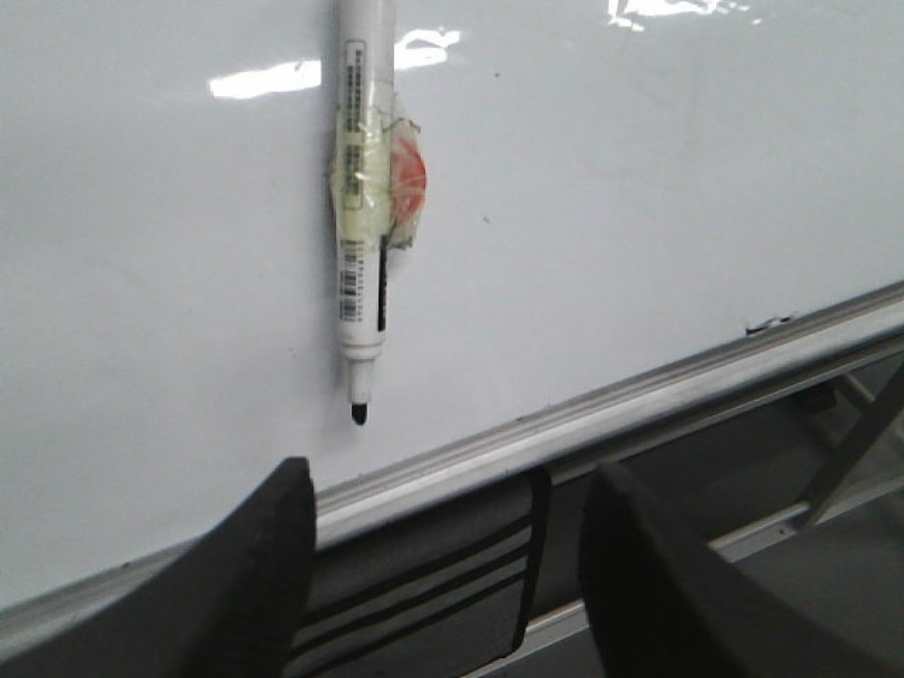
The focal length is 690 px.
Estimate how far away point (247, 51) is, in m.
0.200
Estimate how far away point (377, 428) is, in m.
0.240
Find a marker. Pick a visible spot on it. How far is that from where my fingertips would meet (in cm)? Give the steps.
Where the fingertips would meet: at (450, 508), depth ≈ 11.6 cm
Marker: at (362, 170), depth ≈ 19.5 cm
Ahead = object depth − fingertip depth = 19.5 − 11.6 = 7.9 cm
Right of the fingertips ≈ -2.5 cm
Down from the fingertips ≈ -7.2 cm
Straight-line distance = √(ahead² + right² + down²) = √(7.9² + (-2.5)² + (-7.2)²) = 11.0 cm
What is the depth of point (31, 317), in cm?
19.8
